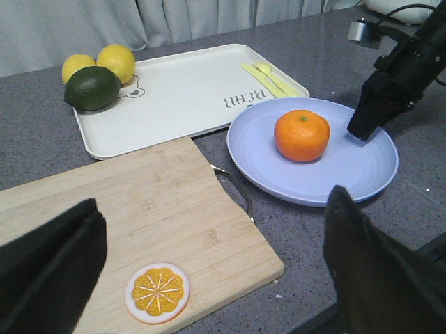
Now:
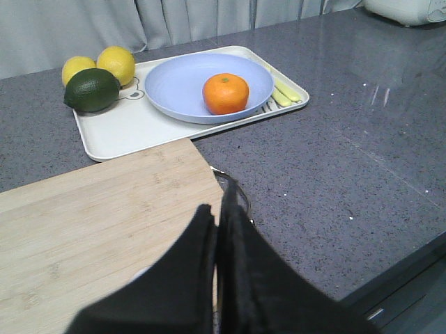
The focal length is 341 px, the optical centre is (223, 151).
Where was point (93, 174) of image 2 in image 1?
[94, 172]
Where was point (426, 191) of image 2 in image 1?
[427, 190]
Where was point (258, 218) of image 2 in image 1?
[259, 217]
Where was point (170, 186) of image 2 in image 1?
[170, 185]
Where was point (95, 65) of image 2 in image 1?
[95, 63]
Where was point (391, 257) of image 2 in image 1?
hidden
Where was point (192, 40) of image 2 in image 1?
[193, 38]
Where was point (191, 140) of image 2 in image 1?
[192, 138]
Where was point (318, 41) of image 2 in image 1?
[318, 39]
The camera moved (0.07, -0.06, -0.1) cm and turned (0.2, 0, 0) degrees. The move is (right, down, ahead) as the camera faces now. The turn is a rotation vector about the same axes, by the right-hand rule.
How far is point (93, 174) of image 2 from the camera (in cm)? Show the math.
In image 1: (94, 172)
Lens distortion: small
Without the rotation = (94, 172) rotated by (-0.2, 0, 0) degrees = (94, 173)
Parallax in x = 94 - 93 = 1 px, too small to triangulate
Estimated depth ≈ 43.7 cm
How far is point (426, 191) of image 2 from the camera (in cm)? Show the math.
In image 1: (427, 190)
Lens distortion: small
Without the rotation = (427, 190) rotated by (-0.2, 0, 0) degrees = (427, 191)
Parallax in x = 427 - 426 = 1 px, too small to triangulate
Estimated depth ≈ 43.6 cm
